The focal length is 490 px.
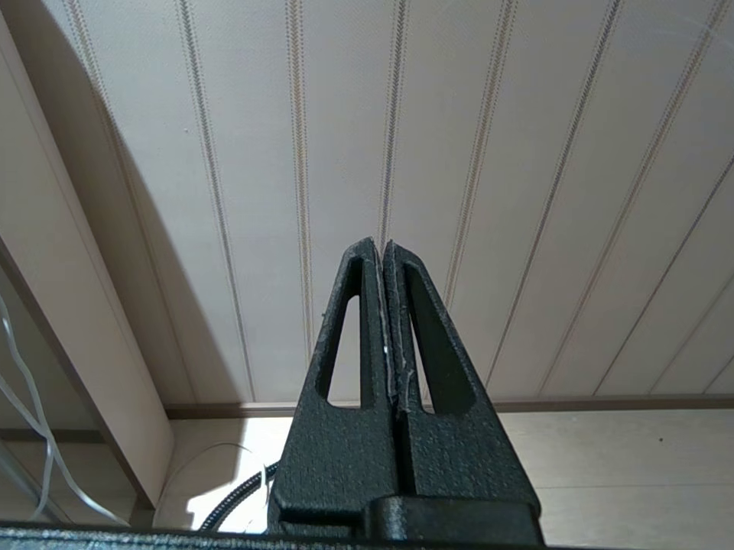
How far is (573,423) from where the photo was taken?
1.052 m

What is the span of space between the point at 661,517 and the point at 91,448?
1159 millimetres

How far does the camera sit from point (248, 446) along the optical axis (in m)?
1.010

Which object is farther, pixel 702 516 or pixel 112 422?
pixel 702 516

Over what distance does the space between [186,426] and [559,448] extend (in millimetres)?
778

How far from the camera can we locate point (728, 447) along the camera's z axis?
3.330 feet

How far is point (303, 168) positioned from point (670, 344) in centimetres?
75.0

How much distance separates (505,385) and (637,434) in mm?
287

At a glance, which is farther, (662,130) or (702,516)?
(702,516)

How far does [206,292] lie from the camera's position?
82.3 cm

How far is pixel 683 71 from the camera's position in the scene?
23.74 inches

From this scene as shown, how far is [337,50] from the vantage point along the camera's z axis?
580 mm

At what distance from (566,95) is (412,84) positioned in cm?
19.1

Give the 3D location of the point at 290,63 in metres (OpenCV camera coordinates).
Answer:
(-0.094, -0.256, 0.588)

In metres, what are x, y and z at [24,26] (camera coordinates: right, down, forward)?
(-0.396, -0.288, 0.540)

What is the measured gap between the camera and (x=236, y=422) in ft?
3.421

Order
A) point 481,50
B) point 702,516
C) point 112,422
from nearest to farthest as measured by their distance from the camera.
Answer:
point 481,50 → point 112,422 → point 702,516

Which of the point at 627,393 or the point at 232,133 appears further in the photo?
the point at 627,393

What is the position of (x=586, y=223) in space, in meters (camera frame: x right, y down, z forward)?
(0.324, -0.077, 0.750)

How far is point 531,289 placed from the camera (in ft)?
2.754

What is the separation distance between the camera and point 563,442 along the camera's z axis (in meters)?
1.024

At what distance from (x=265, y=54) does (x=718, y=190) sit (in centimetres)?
64.3

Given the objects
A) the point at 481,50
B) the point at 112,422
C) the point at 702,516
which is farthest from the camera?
the point at 702,516
